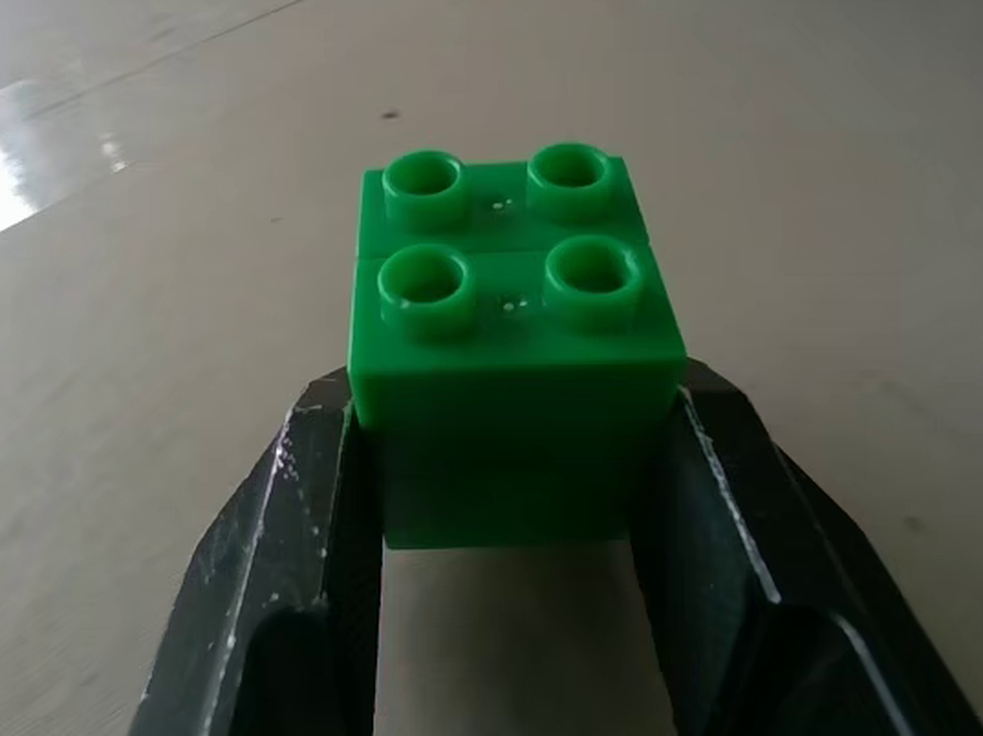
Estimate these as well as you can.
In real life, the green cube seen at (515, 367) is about 4.7 cm long.
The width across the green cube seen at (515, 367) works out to 3.2 cm.
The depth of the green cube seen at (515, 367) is 6.9 cm.
